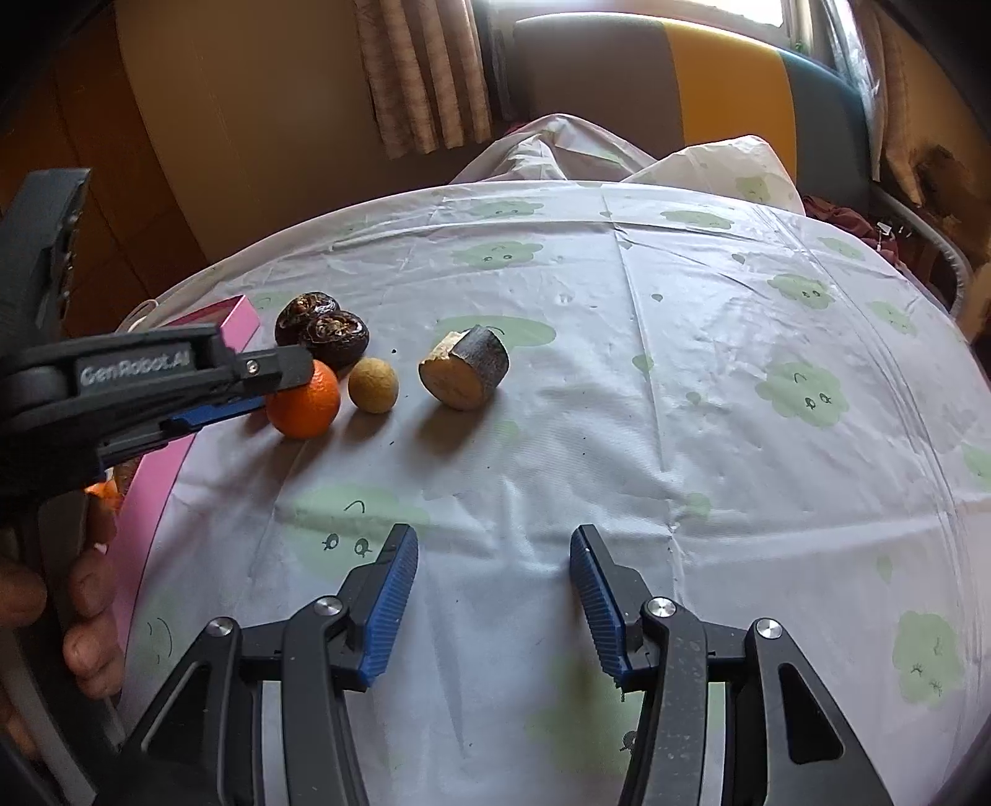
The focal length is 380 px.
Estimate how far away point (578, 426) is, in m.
0.159
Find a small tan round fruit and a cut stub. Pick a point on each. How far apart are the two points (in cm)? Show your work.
Small tan round fruit: pixel (373, 384), depth ≈ 17.4 cm
Cut stub: pixel (462, 371), depth ≈ 15.5 cm
Offset in the image plane ≈ 4.5 cm
Depth offset = 17.4 - 15.5 = 1.9 cm
Total distance = √(offset in the image plane² + depth offset²) = √(4.5² + 1.9²) = 4.9 cm
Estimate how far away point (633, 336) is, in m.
0.188
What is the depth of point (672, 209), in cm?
28.7
